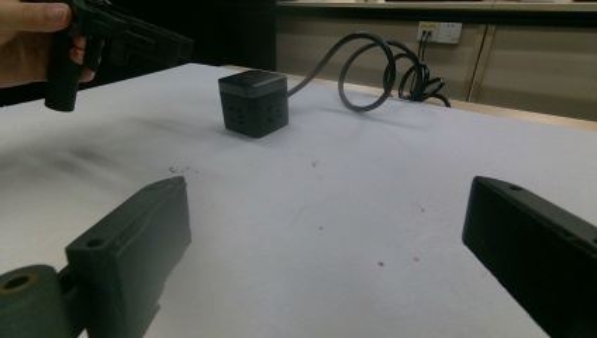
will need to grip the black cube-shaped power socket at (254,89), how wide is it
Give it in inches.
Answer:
2.8 inches.
